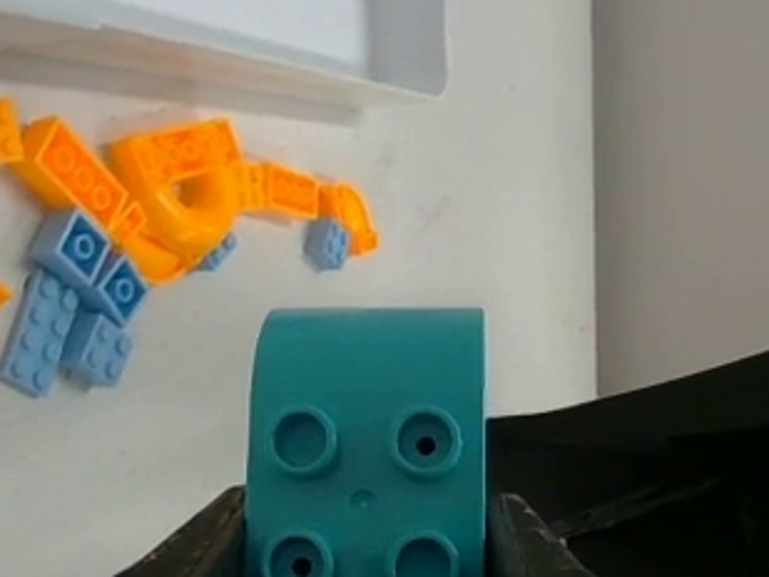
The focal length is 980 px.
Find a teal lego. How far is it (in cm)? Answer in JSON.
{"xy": [364, 516], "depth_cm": 12.8}
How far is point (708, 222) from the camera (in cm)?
76.5
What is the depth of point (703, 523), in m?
0.220
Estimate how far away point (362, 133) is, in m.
0.427
